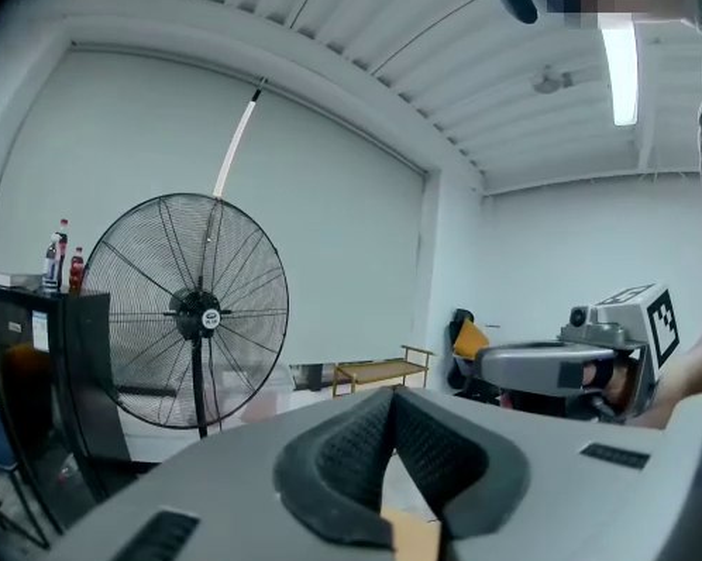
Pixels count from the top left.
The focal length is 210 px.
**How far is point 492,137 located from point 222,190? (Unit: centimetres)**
Around 222.1 centimetres

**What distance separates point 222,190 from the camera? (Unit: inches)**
Around 44.4 inches

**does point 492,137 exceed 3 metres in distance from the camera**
No

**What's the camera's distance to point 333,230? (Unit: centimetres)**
Around 148.1 centimetres

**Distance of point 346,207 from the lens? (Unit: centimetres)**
Around 151.6 centimetres

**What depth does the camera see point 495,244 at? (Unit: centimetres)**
Around 203.1 centimetres

